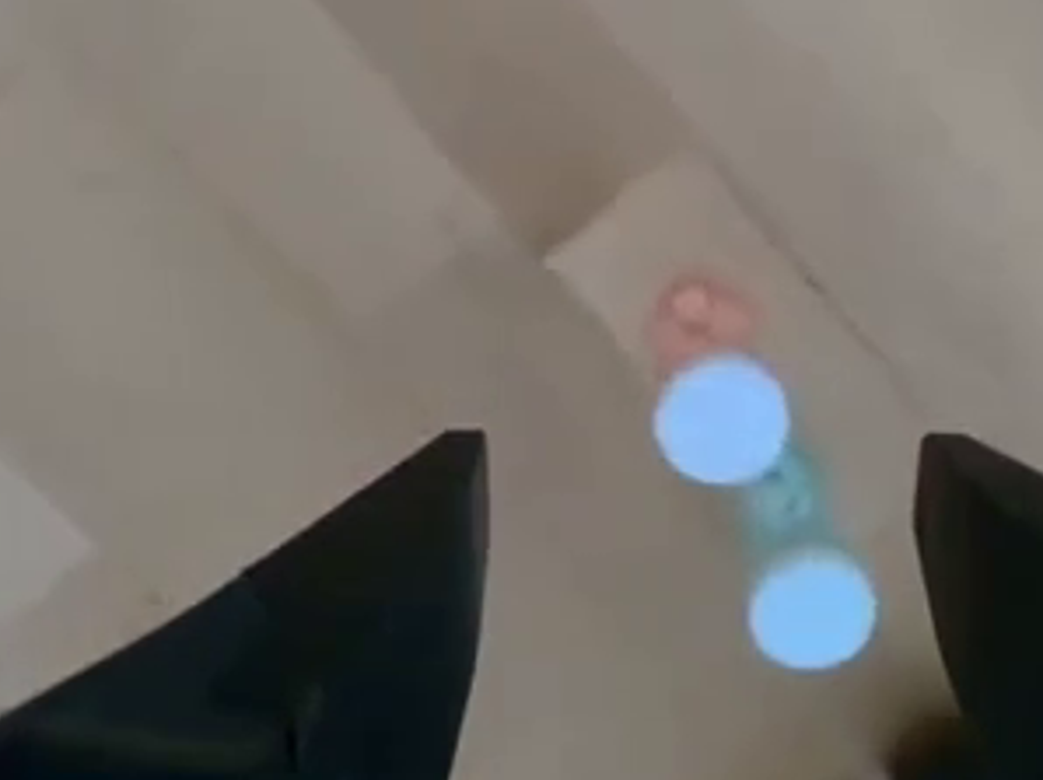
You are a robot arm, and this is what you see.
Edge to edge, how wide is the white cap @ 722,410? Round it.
3 centimeters
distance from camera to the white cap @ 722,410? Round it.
23 centimeters
